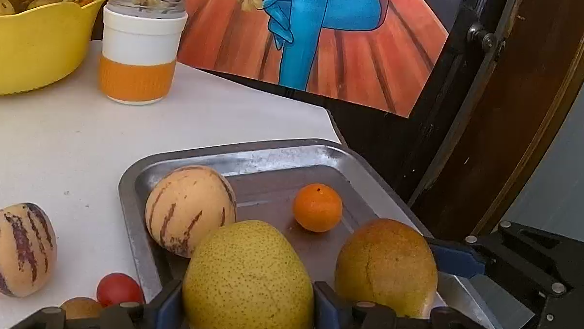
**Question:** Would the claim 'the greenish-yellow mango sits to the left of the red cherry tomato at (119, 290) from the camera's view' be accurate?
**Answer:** No

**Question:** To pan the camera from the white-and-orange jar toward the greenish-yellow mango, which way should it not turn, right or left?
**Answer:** Left

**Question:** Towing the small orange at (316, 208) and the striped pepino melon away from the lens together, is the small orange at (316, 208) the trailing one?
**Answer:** No

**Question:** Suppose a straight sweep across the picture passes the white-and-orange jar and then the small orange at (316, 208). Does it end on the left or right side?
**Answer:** Right

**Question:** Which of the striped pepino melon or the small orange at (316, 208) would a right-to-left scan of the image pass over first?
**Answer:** The small orange

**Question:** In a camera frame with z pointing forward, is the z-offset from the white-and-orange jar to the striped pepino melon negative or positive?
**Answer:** Negative

